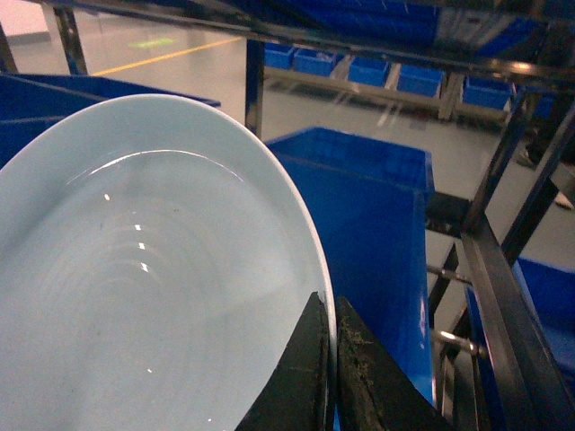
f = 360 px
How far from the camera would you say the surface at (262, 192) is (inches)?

5 inches.

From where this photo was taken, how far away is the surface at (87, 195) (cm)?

15 centimeters.

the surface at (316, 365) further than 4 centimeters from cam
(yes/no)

Yes.

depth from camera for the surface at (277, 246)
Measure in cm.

12 centimeters.

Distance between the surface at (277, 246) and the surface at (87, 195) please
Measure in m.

0.09 meters.

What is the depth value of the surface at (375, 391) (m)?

0.07 meters.

